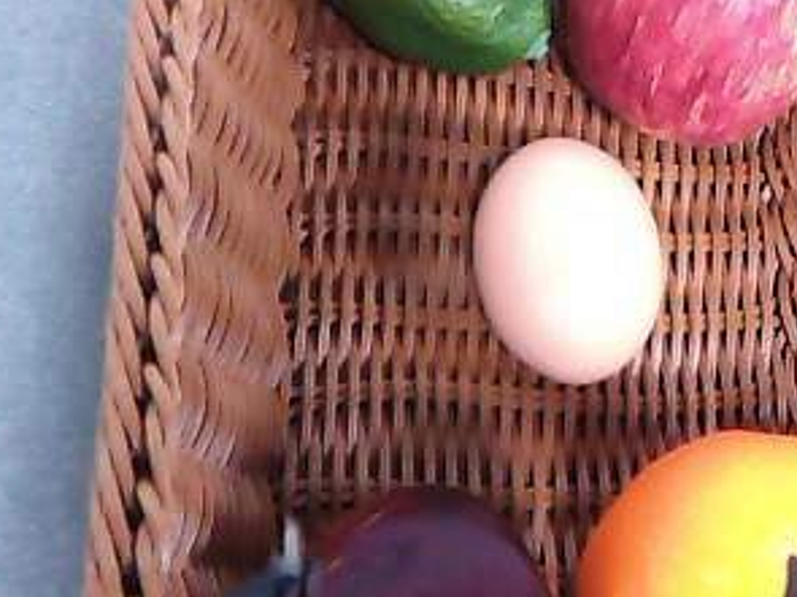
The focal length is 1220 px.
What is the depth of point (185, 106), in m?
0.245
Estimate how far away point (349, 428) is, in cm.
28.6
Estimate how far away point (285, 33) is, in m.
0.309
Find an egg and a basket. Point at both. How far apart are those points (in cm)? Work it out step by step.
Egg: pixel (566, 236), depth ≈ 27.6 cm
Basket: pixel (306, 363), depth ≈ 28.8 cm
Offset across the image ≈ 6.8 cm
Depth offset = 28.8 - 27.6 = 1.2 cm
Total distance = √(offset across the image² + depth offset²) = √(6.8² + 1.2²) = 6.9 cm
